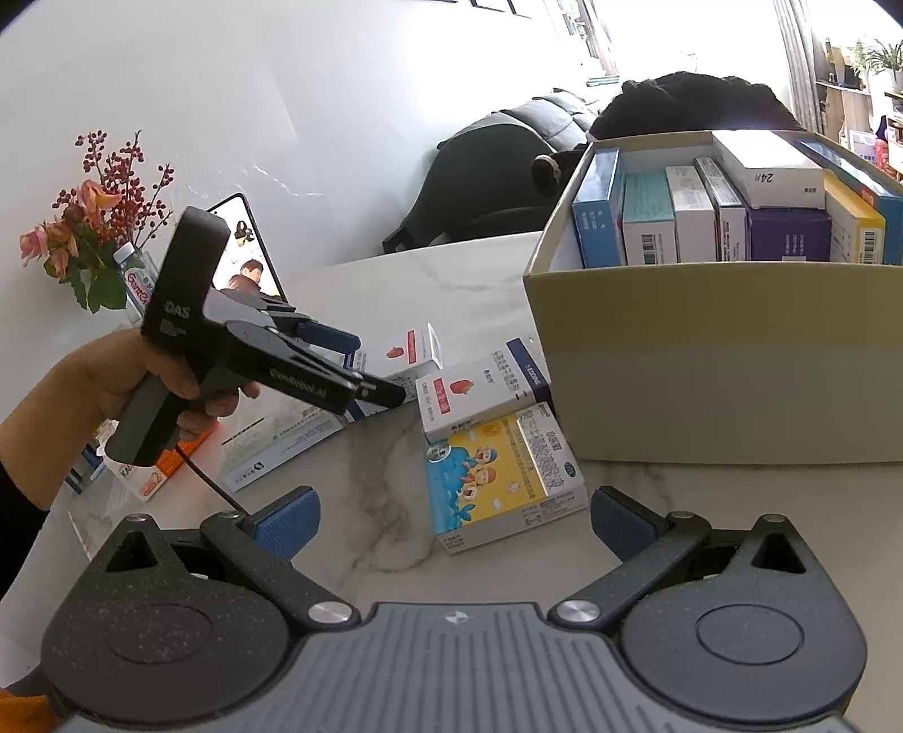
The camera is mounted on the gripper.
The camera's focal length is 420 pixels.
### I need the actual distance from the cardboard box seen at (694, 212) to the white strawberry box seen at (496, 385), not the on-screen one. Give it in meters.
0.184 m

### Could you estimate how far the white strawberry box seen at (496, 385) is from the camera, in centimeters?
25.8 cm

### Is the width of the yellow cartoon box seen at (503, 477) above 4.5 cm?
Yes

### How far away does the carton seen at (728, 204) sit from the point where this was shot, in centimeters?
21.8 cm

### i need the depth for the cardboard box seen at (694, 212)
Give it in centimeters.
23.7 cm

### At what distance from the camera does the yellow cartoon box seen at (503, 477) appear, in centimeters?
21.2 cm

